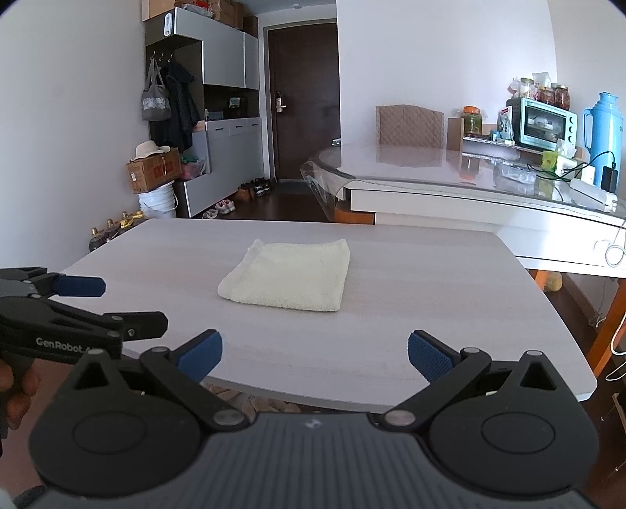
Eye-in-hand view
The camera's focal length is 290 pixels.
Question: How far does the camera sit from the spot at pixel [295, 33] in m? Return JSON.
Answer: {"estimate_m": 2.72}

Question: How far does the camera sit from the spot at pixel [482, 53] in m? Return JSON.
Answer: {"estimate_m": 1.28}

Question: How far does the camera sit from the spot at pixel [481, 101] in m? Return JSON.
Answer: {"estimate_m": 1.45}

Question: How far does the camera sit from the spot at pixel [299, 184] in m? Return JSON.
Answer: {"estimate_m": 3.49}

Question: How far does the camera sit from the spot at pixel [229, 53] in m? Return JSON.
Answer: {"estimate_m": 2.27}

